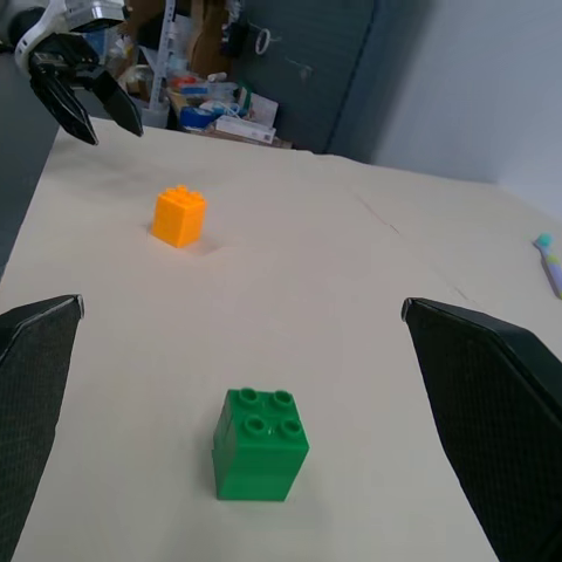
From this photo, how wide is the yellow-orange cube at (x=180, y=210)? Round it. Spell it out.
four centimetres
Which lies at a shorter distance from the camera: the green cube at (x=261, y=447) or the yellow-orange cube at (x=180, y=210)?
the green cube
